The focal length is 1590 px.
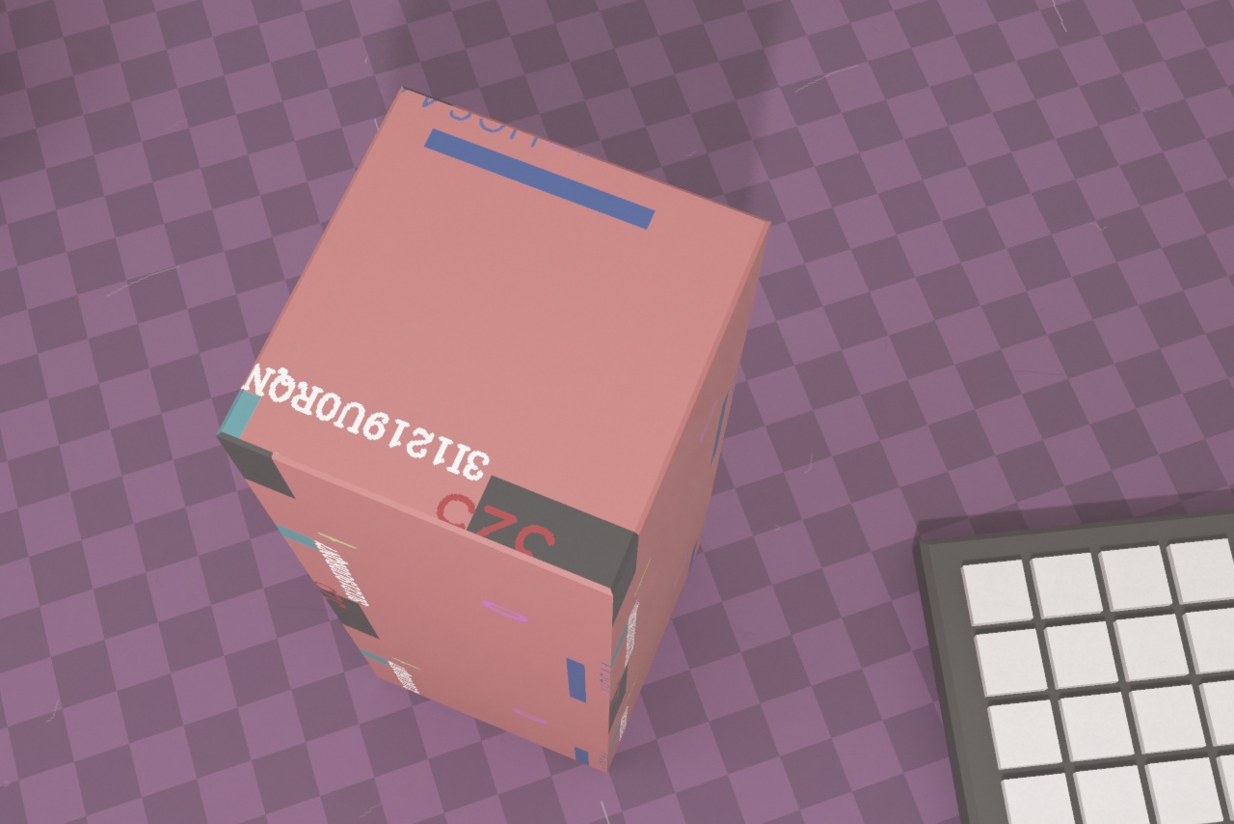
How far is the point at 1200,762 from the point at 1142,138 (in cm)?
19.5

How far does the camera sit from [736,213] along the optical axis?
0.26 meters

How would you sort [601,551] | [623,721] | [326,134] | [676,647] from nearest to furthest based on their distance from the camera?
[601,551] → [623,721] → [676,647] → [326,134]

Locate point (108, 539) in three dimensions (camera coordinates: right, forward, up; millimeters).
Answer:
(-143, 445, -36)

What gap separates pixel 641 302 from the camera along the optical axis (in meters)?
0.26

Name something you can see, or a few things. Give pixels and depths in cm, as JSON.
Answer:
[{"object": "box", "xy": [502, 416], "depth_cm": 25.0}]

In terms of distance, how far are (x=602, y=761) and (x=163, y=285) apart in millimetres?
194

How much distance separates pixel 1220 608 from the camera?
1.403 ft

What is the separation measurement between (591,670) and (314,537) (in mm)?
58

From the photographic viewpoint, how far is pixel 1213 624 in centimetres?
42.3

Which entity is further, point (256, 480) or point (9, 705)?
point (9, 705)

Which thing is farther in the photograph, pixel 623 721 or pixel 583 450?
pixel 623 721

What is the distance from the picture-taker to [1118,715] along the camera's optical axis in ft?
1.36

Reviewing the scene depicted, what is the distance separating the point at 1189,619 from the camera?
423mm

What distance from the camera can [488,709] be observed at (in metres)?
0.40

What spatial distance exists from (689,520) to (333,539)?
0.10 metres

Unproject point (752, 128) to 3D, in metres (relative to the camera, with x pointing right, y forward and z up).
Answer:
(0.042, 0.494, 0.088)

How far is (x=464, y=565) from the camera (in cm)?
26.3
